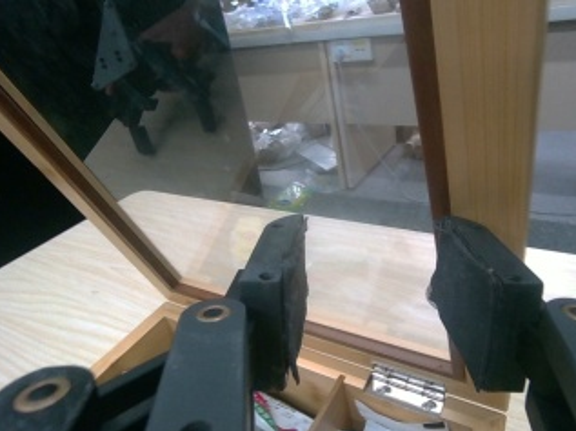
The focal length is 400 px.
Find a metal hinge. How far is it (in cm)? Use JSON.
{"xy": [420, 393], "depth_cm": 19.3}
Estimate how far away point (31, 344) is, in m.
0.37
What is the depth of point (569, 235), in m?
1.35
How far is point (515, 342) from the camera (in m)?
0.07
